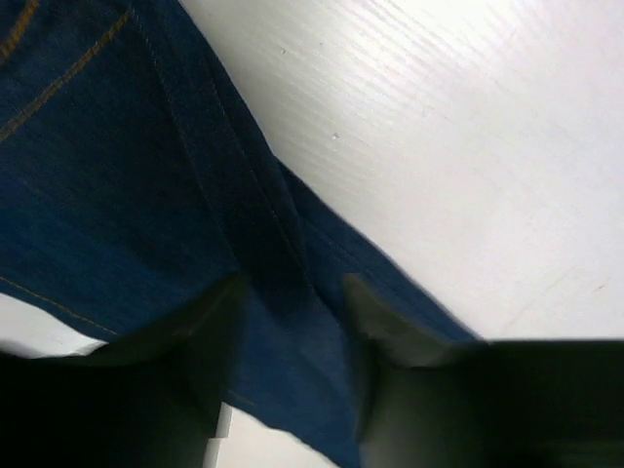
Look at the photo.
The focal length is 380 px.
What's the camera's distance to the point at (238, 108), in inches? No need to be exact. Looks like 6 inches.
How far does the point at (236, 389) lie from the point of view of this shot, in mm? About 280 millimeters from the camera.
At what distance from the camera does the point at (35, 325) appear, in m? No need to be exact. 0.23 meters, roughly.
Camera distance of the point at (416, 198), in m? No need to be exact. The point at (416, 198) sits about 0.19 meters away.
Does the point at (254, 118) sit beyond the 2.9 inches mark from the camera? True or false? True.
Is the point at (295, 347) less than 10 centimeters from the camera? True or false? False.
